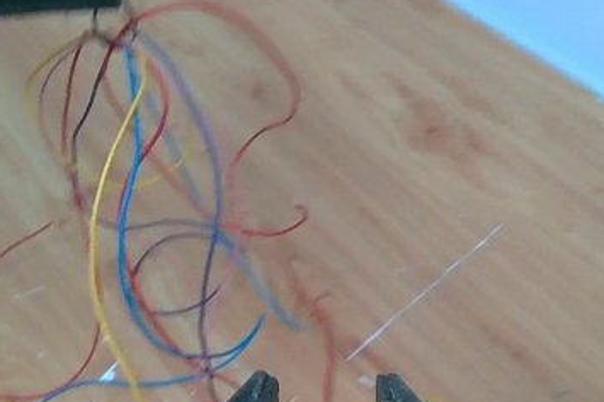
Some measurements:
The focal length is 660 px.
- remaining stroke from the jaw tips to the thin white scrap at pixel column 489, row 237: 27 centimeters
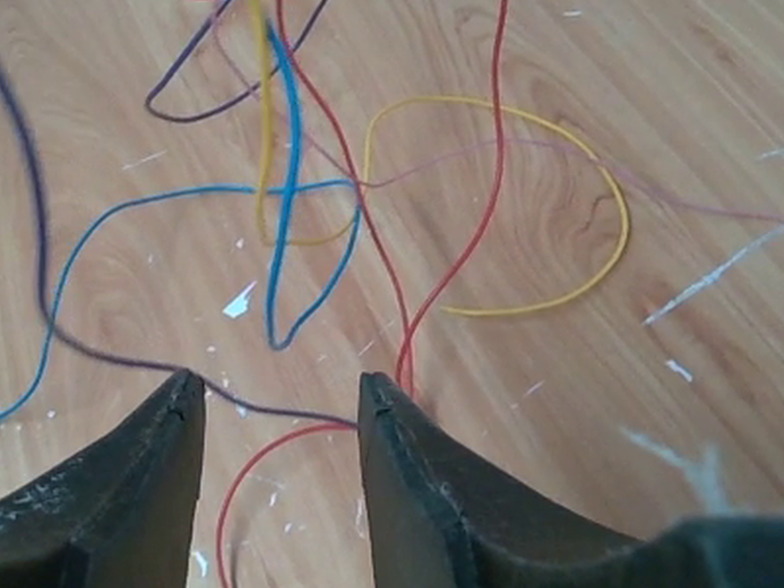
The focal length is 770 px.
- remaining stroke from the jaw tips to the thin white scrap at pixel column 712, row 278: 9 centimeters
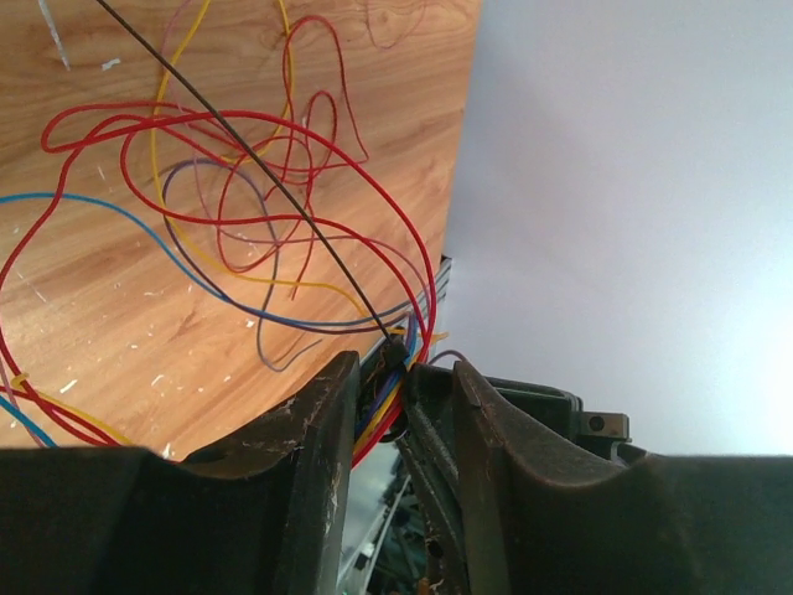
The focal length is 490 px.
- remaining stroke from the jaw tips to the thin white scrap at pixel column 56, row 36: 11 centimeters
